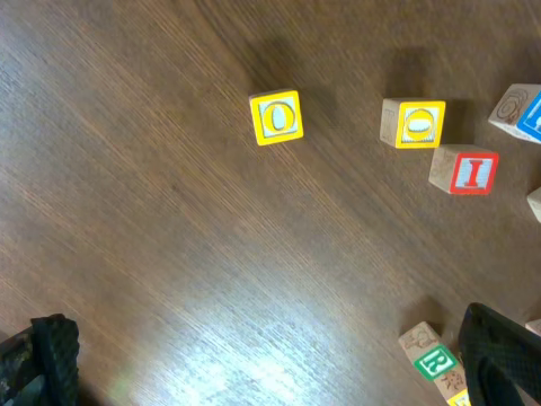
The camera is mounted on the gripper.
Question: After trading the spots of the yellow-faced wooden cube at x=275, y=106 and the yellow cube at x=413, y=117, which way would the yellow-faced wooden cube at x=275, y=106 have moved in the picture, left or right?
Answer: Right.

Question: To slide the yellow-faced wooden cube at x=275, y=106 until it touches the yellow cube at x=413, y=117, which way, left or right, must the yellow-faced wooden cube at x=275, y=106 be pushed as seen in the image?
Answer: Right.

